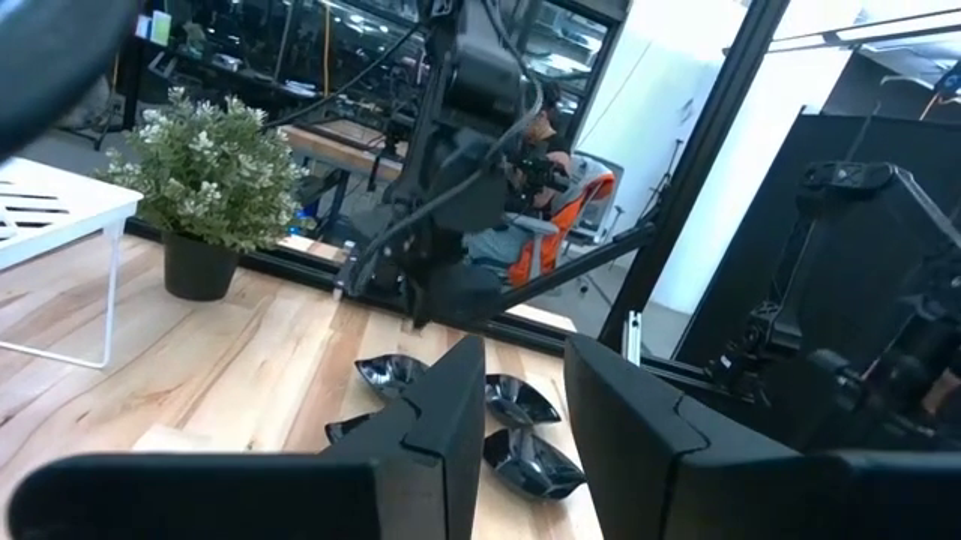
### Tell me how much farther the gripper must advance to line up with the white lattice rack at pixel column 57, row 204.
Approximately 20.9 centimeters

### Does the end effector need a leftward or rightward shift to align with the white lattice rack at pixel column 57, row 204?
Left

